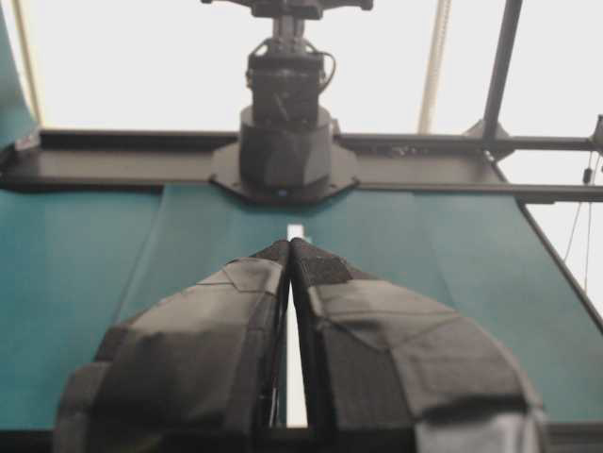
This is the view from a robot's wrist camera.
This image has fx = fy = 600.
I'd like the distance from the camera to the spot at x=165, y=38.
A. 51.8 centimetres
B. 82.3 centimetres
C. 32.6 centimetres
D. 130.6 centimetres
D. 130.6 centimetres
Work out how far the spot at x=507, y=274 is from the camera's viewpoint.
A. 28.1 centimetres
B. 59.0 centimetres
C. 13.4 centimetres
B. 59.0 centimetres
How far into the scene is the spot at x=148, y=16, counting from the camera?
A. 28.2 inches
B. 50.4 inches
B. 50.4 inches
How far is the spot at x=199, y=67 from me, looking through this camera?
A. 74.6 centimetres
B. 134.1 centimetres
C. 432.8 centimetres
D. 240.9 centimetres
B. 134.1 centimetres
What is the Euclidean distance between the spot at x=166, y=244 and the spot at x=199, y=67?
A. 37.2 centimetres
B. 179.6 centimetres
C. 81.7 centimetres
C. 81.7 centimetres
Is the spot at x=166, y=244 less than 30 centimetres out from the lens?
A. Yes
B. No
B. No
